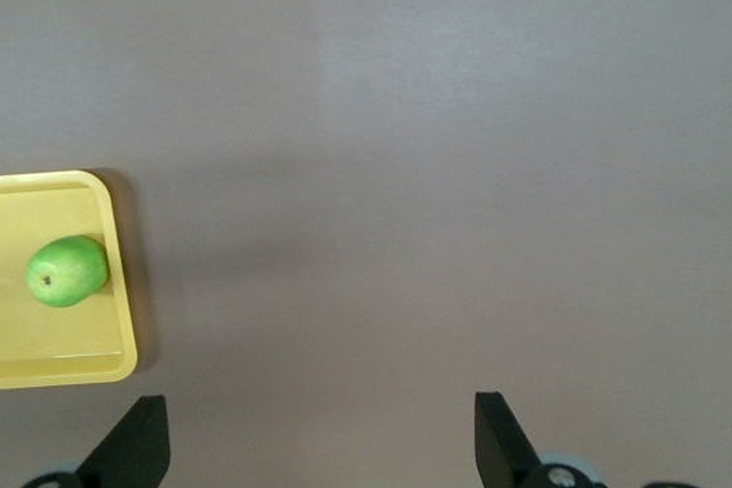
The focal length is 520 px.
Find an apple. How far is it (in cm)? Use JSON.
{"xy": [65, 271], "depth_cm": 56.9}
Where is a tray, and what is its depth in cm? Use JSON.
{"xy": [28, 366], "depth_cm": 65.6}
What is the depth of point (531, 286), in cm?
64.6
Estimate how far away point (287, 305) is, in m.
0.651
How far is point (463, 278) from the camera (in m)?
0.644
